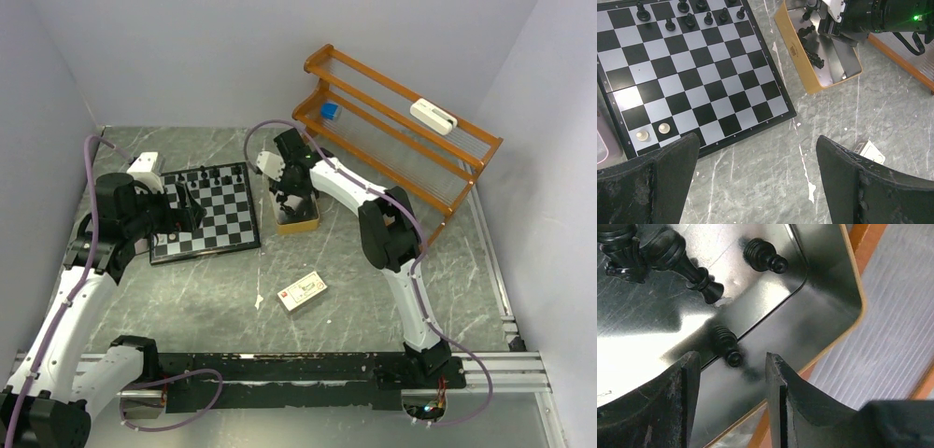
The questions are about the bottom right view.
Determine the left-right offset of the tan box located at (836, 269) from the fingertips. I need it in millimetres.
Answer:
Right: 50 mm
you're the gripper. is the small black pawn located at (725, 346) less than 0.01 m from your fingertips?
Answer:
Nope
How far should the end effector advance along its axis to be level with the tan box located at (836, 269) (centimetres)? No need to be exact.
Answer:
3 cm
